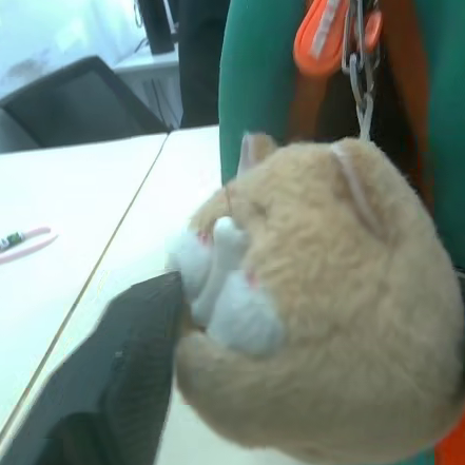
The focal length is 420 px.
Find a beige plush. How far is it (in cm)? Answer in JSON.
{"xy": [321, 352], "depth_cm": 7.1}
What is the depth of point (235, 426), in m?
0.077
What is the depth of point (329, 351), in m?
0.071
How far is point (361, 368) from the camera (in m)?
0.072
